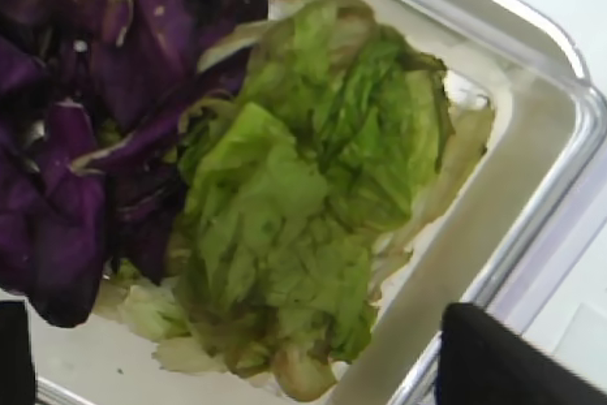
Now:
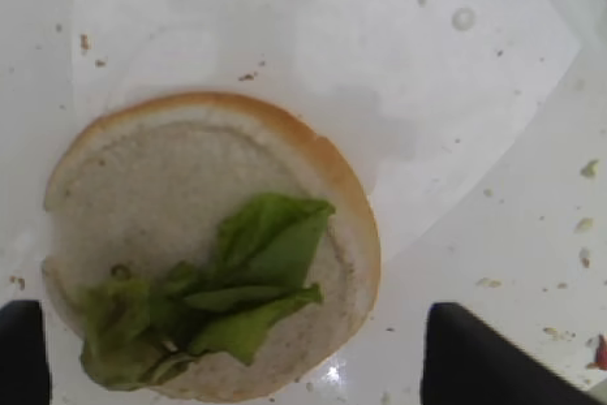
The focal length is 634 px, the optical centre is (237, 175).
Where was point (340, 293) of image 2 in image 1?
out of view
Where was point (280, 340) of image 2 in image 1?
out of view
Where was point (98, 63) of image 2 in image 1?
out of view
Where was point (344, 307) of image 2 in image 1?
out of view
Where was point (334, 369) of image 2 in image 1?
out of view
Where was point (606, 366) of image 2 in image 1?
out of view
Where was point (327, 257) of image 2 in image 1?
out of view
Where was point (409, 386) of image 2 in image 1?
out of view
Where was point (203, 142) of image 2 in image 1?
out of view
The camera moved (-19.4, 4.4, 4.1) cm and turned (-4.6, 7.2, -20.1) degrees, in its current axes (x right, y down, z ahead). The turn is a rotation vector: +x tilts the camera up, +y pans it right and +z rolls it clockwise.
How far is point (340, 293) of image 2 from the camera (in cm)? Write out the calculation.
Match in image 1: out of view, so can't triangulate
Depth by eye ≈ 17.8 cm
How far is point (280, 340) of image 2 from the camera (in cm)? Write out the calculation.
Match in image 1: out of view, so can't triangulate
Depth by eye ≈ 18.2 cm
